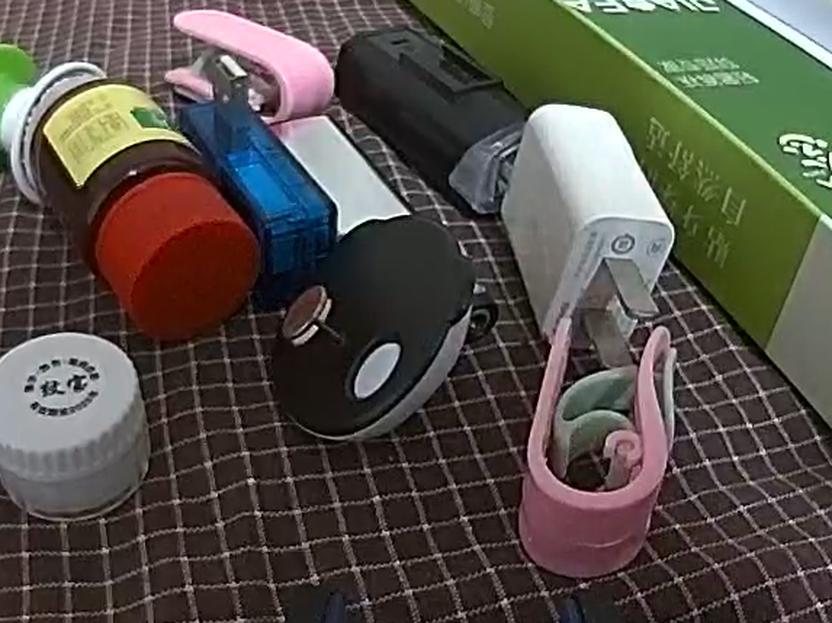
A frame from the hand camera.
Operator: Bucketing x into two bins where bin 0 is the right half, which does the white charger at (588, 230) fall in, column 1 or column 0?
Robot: Column 0.
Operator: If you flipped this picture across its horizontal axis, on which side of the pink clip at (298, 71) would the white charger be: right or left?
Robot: Right.
